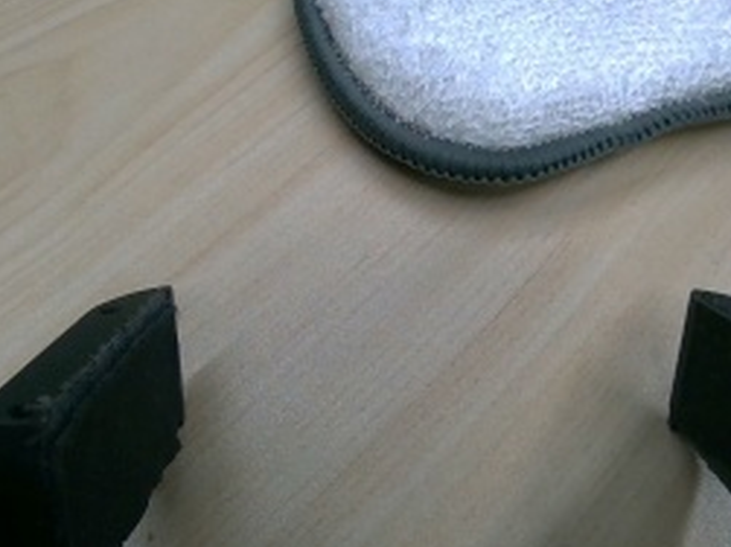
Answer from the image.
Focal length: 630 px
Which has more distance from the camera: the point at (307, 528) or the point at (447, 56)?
point at (447, 56)

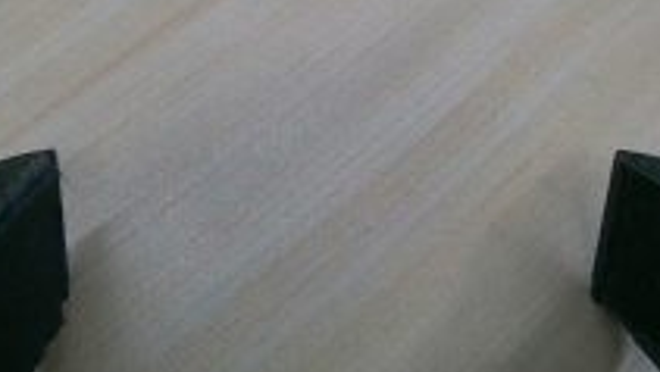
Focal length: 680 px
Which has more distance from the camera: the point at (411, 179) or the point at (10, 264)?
point at (411, 179)

